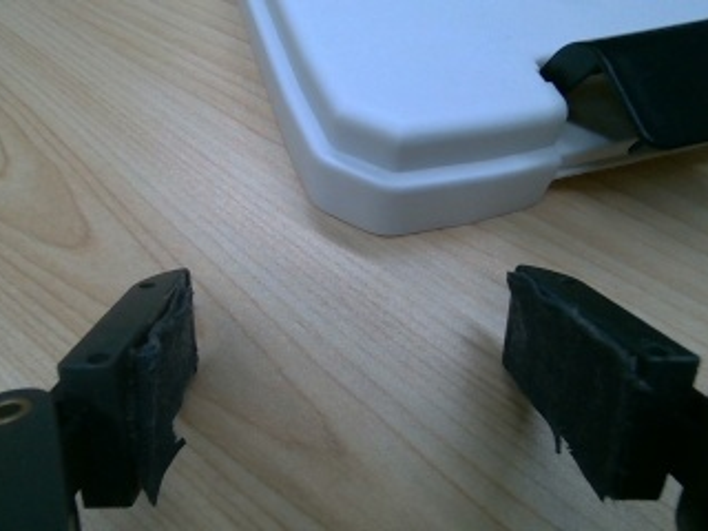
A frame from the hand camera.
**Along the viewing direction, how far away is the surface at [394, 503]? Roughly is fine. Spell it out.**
nine centimetres

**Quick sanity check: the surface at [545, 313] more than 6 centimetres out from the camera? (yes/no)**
yes

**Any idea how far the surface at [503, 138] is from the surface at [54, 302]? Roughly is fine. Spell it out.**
eleven centimetres

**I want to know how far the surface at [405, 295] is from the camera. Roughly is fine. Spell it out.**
twelve centimetres

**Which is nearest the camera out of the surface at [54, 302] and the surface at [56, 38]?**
the surface at [54, 302]

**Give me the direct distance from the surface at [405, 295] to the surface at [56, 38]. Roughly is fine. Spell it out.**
fifteen centimetres

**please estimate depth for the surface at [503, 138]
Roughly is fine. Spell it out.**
eleven centimetres

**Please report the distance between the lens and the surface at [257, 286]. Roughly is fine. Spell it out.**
eleven centimetres

